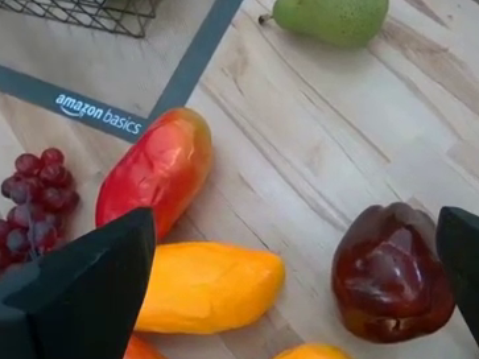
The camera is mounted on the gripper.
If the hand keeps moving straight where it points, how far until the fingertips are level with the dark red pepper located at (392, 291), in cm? Approx. 10.0 centimetres.
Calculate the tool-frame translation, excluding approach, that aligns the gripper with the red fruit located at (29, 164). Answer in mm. To line the gripper up with the red fruit located at (29, 164) in its own frame, it should move 188 millimetres left and 69 millimetres down.
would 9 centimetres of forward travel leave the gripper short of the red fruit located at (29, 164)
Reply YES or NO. YES
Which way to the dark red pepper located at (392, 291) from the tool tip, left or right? Should be right.
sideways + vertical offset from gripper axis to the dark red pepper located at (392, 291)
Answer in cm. Move the gripper 6.4 centimetres right and 9.9 centimetres down.
